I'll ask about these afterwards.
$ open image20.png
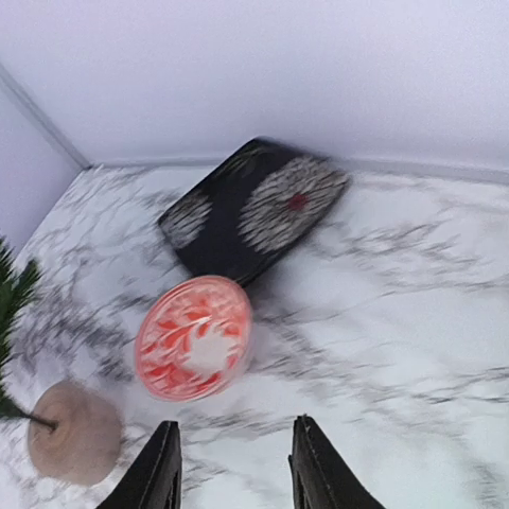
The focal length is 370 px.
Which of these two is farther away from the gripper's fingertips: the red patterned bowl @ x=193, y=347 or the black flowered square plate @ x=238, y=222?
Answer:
black flowered square plate
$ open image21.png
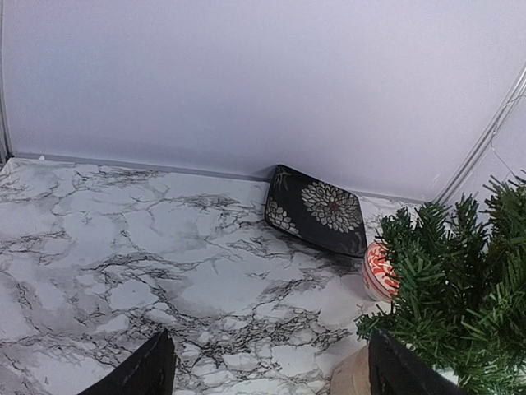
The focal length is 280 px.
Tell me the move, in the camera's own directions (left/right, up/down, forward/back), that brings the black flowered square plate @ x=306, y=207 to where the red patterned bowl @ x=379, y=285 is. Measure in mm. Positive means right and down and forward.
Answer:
(86, 108, -158)
